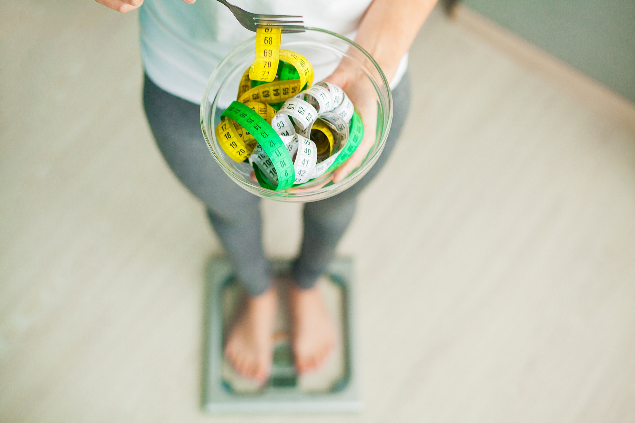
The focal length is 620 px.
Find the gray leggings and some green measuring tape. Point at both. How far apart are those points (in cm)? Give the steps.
Gray leggings: at (242, 203), depth ≈ 82.8 cm
Green measuring tape: at (341, 156), depth ≈ 65.7 cm
Offset across the image ≈ 13.3 cm
Depth offset = 82.8 - 65.7 = 17.1 cm
Total distance = √(offset across the image² + depth offset²) = √(13.3² + 17.1²) = 21.7 cm
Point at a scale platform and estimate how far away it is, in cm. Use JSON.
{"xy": [284, 374], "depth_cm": 115.8}
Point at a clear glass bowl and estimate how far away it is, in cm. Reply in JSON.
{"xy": [322, 64], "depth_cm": 74.1}
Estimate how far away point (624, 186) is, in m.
1.338
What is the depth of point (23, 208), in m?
1.255
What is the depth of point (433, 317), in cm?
120.6
